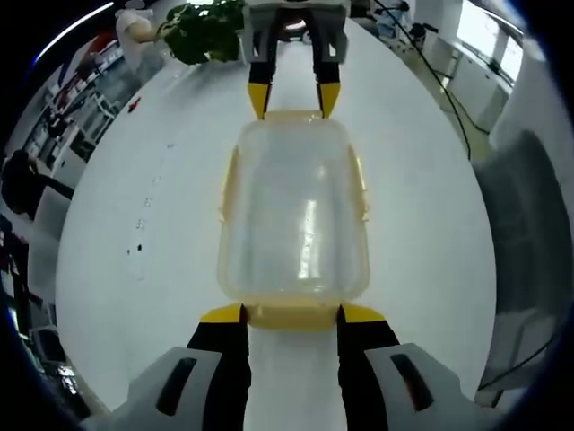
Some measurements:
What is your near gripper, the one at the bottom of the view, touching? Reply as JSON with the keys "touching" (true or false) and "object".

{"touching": true, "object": "translucent container with a pale yellow rim"}

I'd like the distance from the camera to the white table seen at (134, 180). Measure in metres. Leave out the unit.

0.292

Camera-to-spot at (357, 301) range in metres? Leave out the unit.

0.187

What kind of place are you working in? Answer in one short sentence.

You are in an indoor workspace that looks like an office or lab.

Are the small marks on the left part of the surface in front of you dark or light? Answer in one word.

Dark

